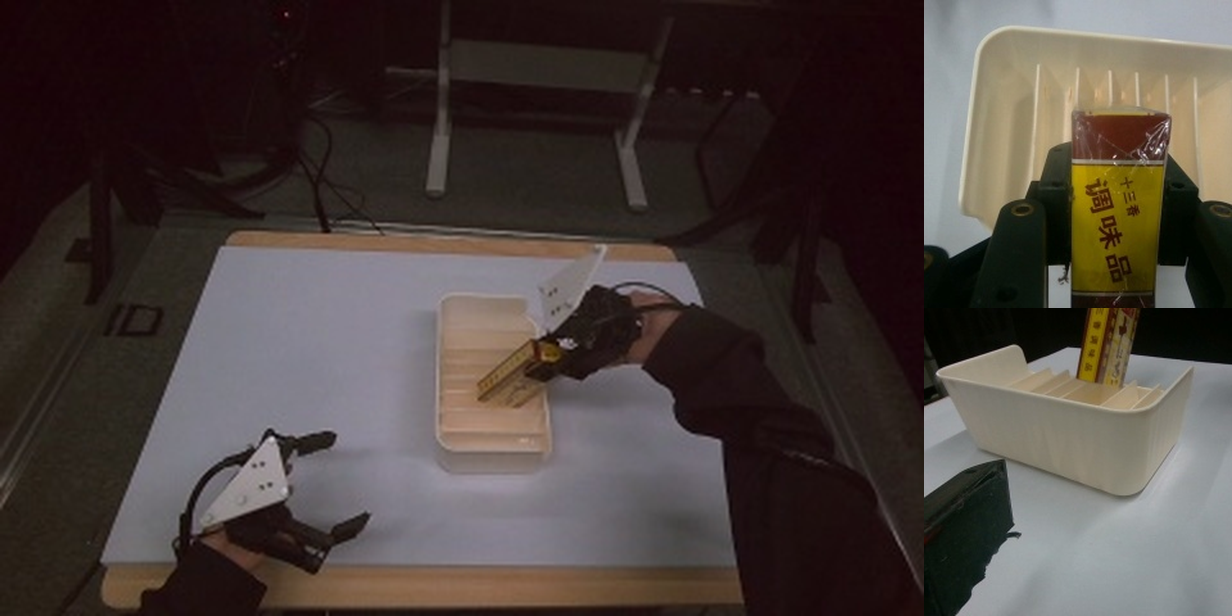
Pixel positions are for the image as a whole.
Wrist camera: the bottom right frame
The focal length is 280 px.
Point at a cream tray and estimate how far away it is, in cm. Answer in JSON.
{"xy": [1105, 446], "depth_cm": 21.6}
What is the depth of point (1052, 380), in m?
0.330
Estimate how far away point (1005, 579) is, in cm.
19.3
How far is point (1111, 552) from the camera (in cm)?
20.8
